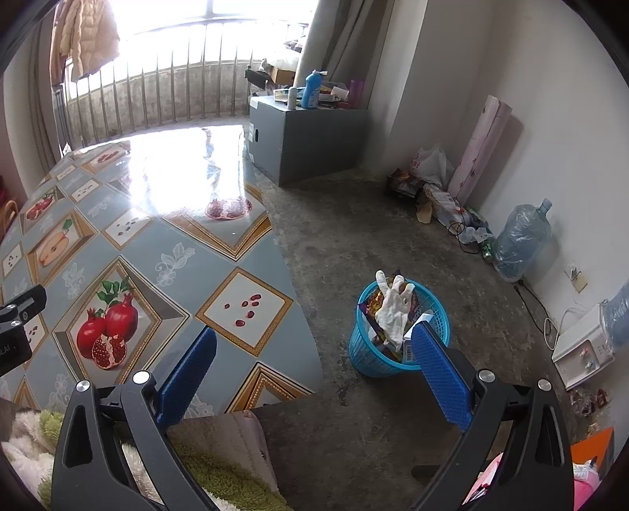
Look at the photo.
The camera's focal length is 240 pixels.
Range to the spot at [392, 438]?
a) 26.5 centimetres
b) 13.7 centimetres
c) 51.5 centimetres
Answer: c
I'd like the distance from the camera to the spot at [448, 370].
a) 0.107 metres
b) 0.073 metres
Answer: b
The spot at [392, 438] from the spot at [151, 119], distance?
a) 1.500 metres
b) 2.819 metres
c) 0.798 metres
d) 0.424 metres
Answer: b
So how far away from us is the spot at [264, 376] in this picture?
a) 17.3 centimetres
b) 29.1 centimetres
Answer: a
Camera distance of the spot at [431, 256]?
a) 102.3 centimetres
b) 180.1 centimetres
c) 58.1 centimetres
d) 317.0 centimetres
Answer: a
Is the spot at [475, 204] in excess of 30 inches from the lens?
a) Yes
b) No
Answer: a
